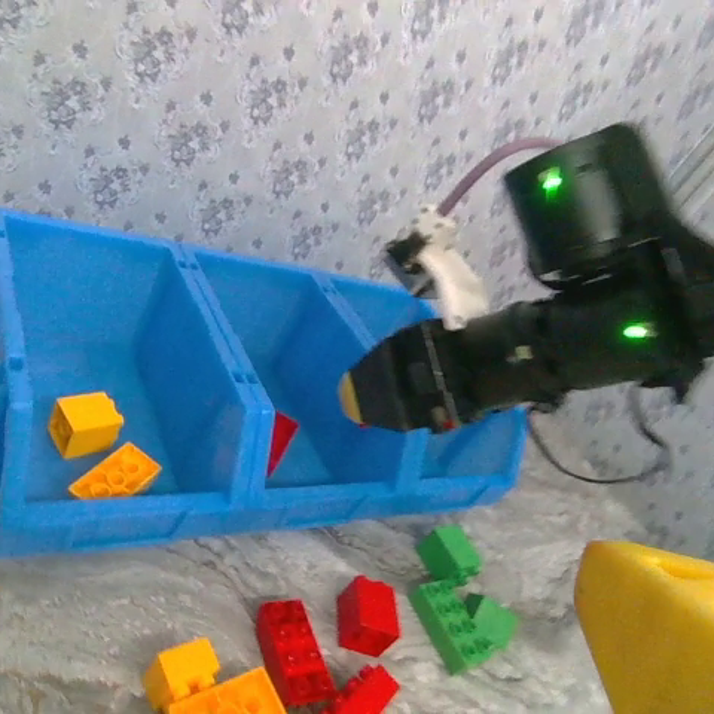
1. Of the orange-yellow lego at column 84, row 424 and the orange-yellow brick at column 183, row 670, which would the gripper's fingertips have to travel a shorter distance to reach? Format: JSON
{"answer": "orange-yellow brick"}
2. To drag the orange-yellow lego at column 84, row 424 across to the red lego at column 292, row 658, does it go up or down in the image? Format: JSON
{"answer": "down"}
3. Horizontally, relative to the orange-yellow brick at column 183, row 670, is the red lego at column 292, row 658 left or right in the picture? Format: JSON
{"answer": "right"}
